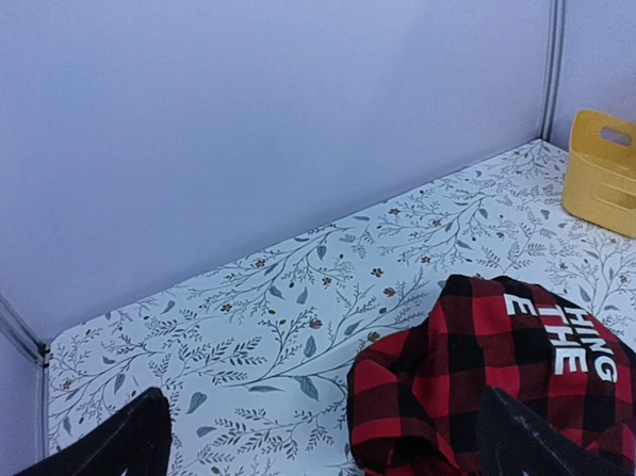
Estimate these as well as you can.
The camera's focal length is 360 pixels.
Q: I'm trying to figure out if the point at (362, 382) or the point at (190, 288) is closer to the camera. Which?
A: point at (362, 382)
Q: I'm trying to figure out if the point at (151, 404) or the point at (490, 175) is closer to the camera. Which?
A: point at (151, 404)
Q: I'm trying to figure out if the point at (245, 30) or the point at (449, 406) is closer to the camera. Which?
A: point at (449, 406)
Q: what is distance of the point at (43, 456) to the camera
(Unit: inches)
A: 12.3
